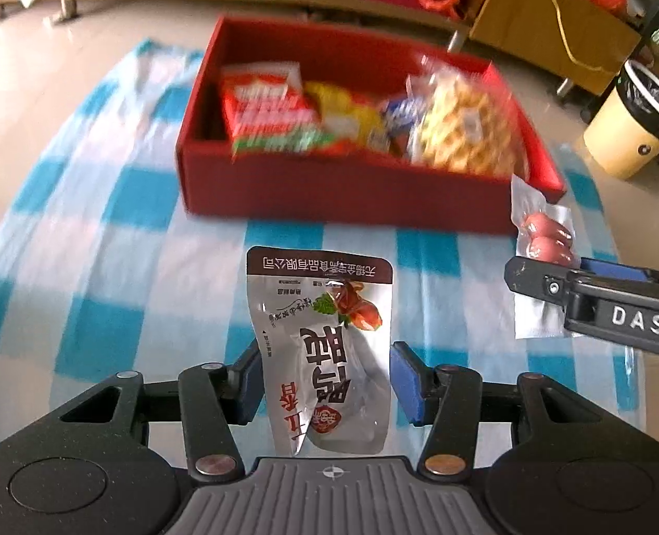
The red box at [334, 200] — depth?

approximately 10.1 inches

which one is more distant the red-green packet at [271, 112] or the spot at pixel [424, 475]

the red-green packet at [271, 112]

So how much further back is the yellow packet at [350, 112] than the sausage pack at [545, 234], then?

approximately 4.5 inches

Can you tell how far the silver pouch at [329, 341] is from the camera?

approximately 5.9 inches

